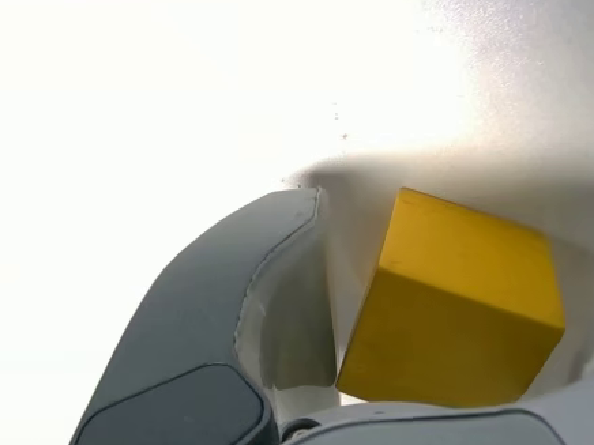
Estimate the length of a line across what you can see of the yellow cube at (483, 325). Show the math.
Actual size ≈ 4.0 cm
Opposite edges: (369, 288), (553, 348)
Apparent size = sqrt((553 - 369)^2 + (348 - 288)^2) = 194 px
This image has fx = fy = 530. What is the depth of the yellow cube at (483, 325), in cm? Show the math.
Depth = focal length * actual size / apparent size = 530 * 4.0 / 194 = 10.9 cm
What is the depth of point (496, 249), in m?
0.125
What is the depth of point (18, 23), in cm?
14.4
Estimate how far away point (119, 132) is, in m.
0.155
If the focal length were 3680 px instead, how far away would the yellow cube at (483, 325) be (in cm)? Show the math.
Depth = focal length * actual size / apparent size = 3680 * 4.0 / 194 = 75.9 cm
